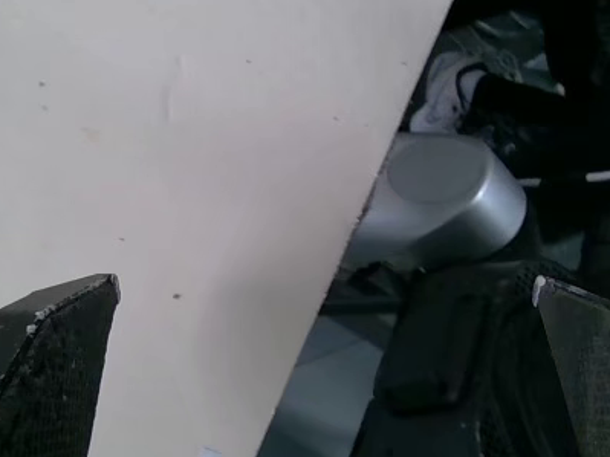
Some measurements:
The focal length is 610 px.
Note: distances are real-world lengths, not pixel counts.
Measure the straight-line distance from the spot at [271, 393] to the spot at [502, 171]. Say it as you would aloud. Thirty-one centimetres.
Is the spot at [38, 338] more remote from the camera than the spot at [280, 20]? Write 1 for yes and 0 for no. 0
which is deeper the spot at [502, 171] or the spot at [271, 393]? The spot at [502, 171].
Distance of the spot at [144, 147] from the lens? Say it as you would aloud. Thirteen centimetres.
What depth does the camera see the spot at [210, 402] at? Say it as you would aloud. Twelve centimetres.
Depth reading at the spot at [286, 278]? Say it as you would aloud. Fourteen centimetres.
